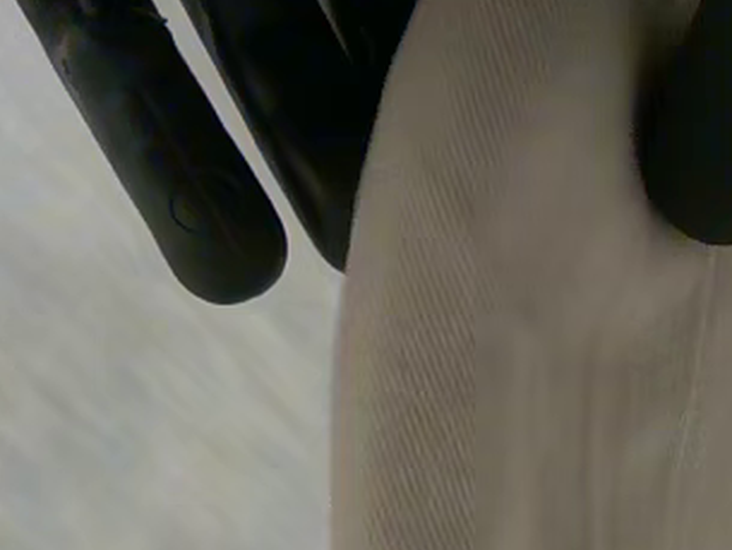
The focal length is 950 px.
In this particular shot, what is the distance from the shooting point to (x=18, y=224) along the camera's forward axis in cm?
54.7

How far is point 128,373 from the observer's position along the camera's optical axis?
0.56 m

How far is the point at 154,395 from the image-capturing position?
1.842 feet

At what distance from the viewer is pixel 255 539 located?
1.878ft

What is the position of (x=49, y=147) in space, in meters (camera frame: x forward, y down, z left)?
(0.552, -0.071, 0.176)

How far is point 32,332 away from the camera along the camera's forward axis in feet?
1.79

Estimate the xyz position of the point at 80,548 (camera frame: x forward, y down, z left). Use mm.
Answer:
(548, 154, 159)

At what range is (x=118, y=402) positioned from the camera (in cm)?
55.6

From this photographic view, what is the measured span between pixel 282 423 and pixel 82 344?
0.12 m

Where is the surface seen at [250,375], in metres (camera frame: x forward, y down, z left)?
(0.577, 0.061, 0.068)

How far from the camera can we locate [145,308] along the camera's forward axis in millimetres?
562

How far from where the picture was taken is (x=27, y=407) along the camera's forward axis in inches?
21.40

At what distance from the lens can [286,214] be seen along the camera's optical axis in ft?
1.91
